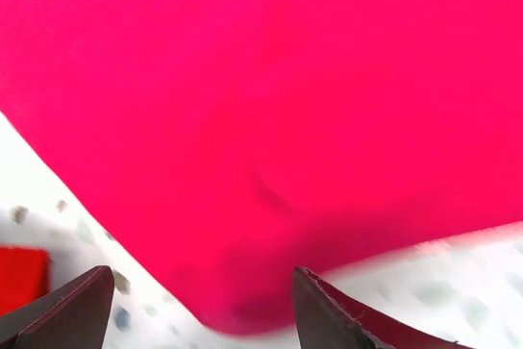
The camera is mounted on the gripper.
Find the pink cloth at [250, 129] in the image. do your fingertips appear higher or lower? Lower.
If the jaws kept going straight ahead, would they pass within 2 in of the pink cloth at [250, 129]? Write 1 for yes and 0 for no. 1
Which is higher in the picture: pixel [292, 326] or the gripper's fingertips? The gripper's fingertips.
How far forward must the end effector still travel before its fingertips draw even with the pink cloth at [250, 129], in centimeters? 8.6 cm.
